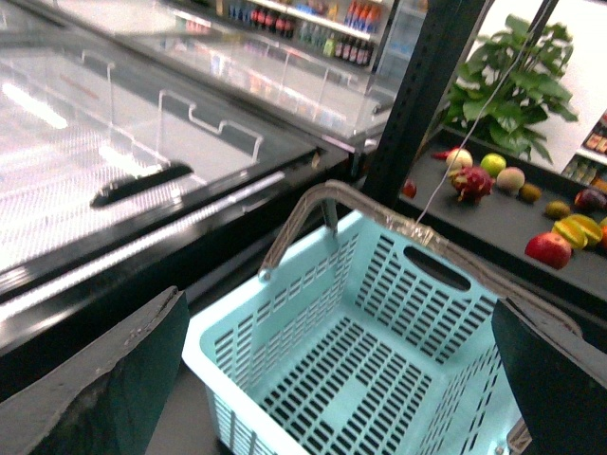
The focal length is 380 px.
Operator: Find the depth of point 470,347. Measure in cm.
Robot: 56.7 cm
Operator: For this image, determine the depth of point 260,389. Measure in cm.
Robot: 51.1 cm
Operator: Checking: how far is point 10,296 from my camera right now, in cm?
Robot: 36.1 cm
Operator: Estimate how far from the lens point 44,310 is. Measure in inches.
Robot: 14.2 in
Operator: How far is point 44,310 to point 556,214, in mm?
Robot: 1370 mm
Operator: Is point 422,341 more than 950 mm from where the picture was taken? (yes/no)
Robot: No
